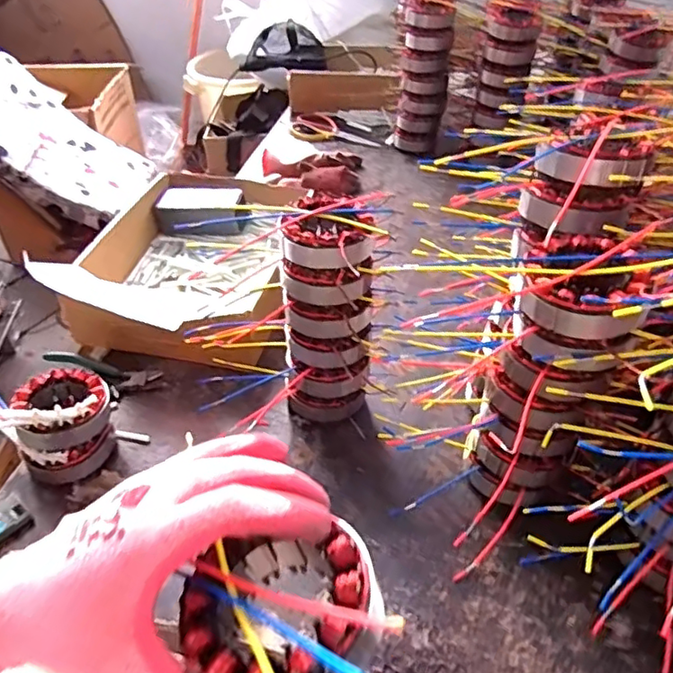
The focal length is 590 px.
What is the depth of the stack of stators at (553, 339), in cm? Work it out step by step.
Opposite edges: (608, 239), (479, 496)
Real span ≈ 23.7 cm
Apparent span = √((608 − 479)² + (496 − 239)²) = 288 px
Depth = focal length × real span / apparent span = 590 × 23.7 / 288 = 48.6 cm
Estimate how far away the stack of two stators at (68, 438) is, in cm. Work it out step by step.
Opposite edges: (62, 367), (62, 485)
Real span ≈ 11.8 cm
Apparent span = 485 − 367 = 118 px
Depth = focal length × real span / apparent span = 590 × 11.8 / 118 = 59.0 cm
